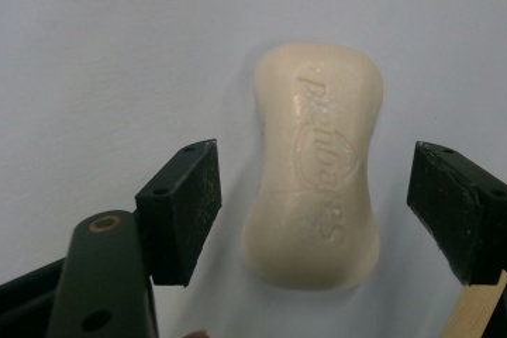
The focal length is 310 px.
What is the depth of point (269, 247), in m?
0.106
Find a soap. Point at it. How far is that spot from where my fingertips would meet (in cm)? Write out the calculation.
Where the fingertips would meet: pixel (309, 155), depth ~ 10.8 cm
Soap: pixel (309, 230), depth ~ 10.3 cm
Forward = object depth - fingertip depth = 10.3 - 10.8 = -0.5 cm
Right of the fingertips ~ 0.0 cm
Down from the fingertips ~ 2.5 cm
Straight-line distance = sqrt(forward**2 + right**2 + down**2) = sqrt((-0.5)**2 + 0.0**2 + 2.5**2) = 2.5 cm
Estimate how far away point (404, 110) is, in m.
0.143
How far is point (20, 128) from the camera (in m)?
0.125
